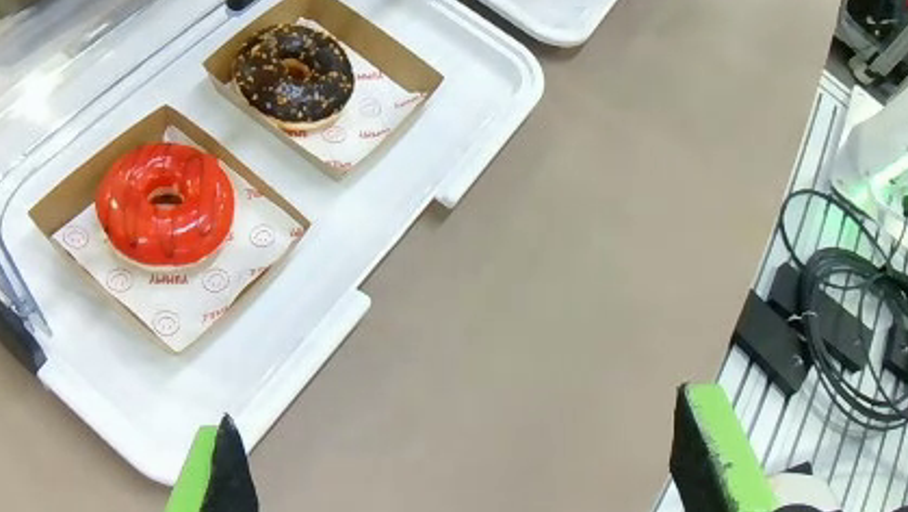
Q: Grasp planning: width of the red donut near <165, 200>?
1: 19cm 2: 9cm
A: 2
